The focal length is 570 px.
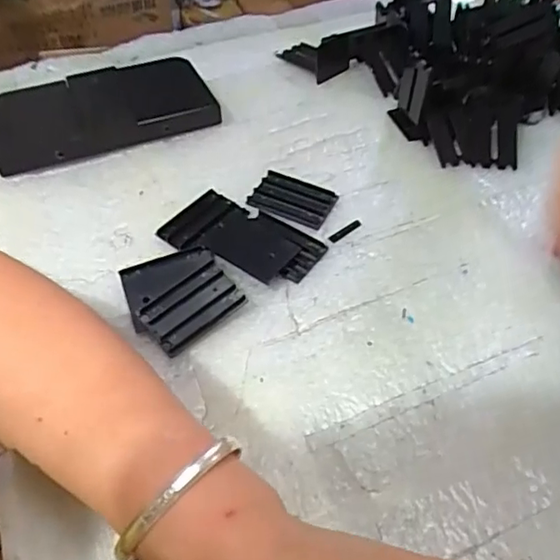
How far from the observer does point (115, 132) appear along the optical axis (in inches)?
17.15

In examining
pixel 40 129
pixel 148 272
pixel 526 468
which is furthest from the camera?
pixel 40 129

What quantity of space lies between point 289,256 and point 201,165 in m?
0.110

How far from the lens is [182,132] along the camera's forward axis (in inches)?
17.45

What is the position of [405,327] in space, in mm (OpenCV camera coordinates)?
(73, 28, 332)

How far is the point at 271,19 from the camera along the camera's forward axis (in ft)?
1.825

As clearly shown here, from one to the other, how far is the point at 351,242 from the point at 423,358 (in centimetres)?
9.4

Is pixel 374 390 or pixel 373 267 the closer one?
pixel 374 390

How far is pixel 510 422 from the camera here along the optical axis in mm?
294

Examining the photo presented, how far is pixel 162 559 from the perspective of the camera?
0.177m

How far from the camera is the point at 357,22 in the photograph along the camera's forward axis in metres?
0.525

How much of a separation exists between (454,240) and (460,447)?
0.143 m

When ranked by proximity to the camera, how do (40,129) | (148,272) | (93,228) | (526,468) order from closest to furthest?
(526,468) < (148,272) < (93,228) < (40,129)

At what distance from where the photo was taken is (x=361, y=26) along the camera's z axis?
0.526 meters

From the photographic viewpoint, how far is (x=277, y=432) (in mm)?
289

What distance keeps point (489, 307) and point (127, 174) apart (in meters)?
0.267

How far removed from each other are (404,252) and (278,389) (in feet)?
0.423

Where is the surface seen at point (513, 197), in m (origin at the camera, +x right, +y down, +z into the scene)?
(0.163, -0.057, 0.396)

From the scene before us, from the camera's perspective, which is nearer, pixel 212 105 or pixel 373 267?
pixel 373 267

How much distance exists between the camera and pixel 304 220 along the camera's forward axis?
1.250 ft

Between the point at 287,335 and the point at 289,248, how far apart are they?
0.061m

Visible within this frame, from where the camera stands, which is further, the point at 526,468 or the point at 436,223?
the point at 436,223

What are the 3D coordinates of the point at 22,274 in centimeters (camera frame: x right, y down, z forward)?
(-11.8, -0.2, 26.0)
